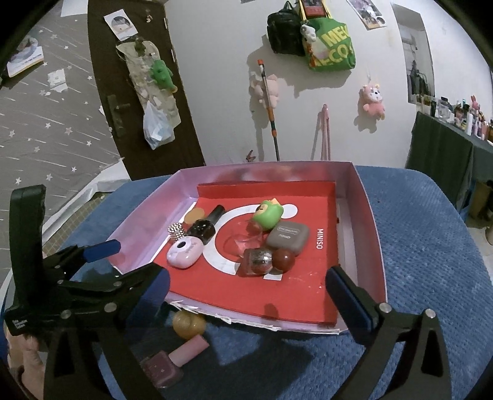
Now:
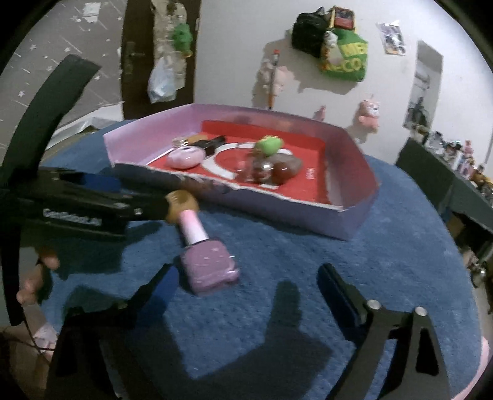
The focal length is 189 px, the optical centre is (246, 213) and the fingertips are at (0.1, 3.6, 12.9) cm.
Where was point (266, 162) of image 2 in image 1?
[266, 252]
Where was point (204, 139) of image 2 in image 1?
[201, 219]
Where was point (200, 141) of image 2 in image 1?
[197, 222]
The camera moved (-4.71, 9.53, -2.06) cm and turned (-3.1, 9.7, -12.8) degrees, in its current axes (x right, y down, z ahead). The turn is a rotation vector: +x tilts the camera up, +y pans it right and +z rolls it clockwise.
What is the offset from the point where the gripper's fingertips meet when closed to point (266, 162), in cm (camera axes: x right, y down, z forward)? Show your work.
In image 1: (266, 252)
Lens distortion: small
Corrected for the turn = (266, 252) rotated by (3.1, -9.7, 12.8) degrees = (226, 241)
Parallax in y = 241 - 162 = 79 px
Pixels from centre = 241 - 213 = 28 px
Depth = (focal length × move down - pixels from centre × move ahead) / parallax = (189 × 9.53 - 28 × (-2.06)) / 79 = (1801.17 - (-57.68)) / 79 = 1858.85 / 79 = 23.5 cm
Right of the camera ≈ 2.6 cm
Down from the camera ≈ -6.6 cm
Offset = (right, down, depth) - fingertips = (2.6, -6.6, 23.5) - (0.1, 3.6, 12.9) = (2.5, -10.2, 10.6) cm
Between the fingers? no
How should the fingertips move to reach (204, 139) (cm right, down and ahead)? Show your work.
In image 1: (201, 219)
Lens distortion: too large to triangulate
Depth ≈ 30.3 cm
Right of the camera ≈ -7.3 cm
Down from the camera ≈ -12.8 cm
Offset = (right, down, depth) - fingertips = (-7.3, -12.8, 30.3) - (0.1, 3.6, 12.9) = (-7.4, -16.4, 17.4) cm
Between the fingers? no
